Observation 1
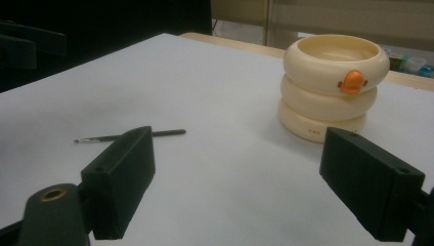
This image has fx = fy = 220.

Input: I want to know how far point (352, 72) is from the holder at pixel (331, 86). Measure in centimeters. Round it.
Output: 2 centimeters.
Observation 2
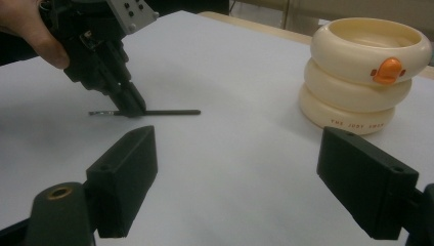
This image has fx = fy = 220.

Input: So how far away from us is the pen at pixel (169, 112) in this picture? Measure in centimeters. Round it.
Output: 29 centimeters.
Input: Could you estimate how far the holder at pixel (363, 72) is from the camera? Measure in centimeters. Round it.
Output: 19 centimeters.
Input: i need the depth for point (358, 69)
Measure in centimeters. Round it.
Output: 19 centimeters.
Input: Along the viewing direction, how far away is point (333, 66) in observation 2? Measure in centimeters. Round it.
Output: 21 centimeters.
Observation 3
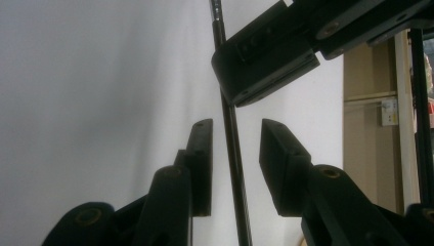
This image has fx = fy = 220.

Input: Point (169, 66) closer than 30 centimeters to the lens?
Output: Yep.
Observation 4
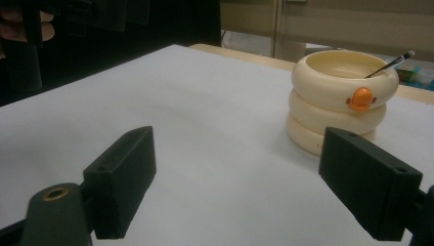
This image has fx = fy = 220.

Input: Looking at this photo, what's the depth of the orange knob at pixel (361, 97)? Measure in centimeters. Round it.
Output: 20 centimeters.
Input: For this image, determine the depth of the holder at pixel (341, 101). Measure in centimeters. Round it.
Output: 21 centimeters.
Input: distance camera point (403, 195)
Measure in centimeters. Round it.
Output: 6 centimeters.
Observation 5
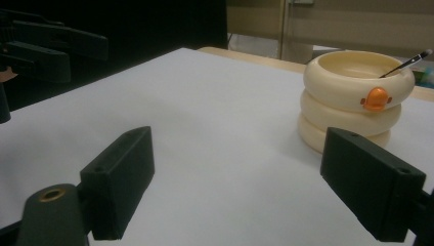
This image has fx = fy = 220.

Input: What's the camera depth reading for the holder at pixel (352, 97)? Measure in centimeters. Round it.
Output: 21 centimeters.
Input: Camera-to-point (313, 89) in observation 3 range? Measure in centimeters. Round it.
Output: 35 centimeters.
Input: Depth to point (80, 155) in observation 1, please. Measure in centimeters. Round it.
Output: 27 centimeters.
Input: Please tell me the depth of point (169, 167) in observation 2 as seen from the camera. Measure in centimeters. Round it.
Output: 22 centimeters.
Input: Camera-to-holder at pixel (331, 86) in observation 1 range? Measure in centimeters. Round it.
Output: 21 centimeters.
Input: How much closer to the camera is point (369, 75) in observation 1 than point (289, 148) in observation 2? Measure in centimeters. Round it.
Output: 3 centimeters.
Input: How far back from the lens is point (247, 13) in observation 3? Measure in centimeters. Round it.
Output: 22 centimeters.
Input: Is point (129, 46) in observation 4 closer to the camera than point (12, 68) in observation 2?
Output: Nope.
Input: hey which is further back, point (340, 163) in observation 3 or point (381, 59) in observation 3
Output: Point (381, 59) in observation 3.
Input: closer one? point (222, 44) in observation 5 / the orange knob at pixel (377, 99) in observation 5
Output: The orange knob at pixel (377, 99) in observation 5.
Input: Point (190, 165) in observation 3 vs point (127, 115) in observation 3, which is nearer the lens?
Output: Point (190, 165) in observation 3.
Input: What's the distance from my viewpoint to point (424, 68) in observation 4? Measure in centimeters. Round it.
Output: 170 centimeters.
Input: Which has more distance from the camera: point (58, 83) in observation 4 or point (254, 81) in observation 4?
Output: Point (58, 83) in observation 4.
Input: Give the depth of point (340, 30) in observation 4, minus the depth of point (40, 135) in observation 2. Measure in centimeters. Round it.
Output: 90 centimeters.
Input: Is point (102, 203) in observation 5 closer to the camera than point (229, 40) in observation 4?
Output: Yep.
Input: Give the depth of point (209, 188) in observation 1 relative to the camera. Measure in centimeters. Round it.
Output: 22 centimeters.
